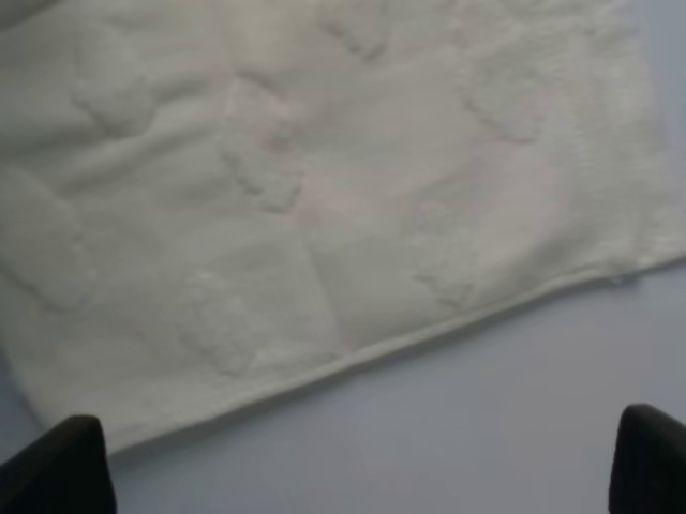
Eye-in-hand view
the white towel at (323, 193) distance from viewpoint (meters): 0.23
the spot at (167, 375) camera distance (meters): 0.25
the spot at (167, 375)–the white towel at (323, 193) distance (meters): 0.09
depth of the spot at (193, 30) (meters): 0.22
the spot at (84, 49) distance from lens (meters): 0.22
the spot at (548, 62) z distance from camera (meters): 0.23
depth reading for the spot at (113, 425) (meters): 0.23
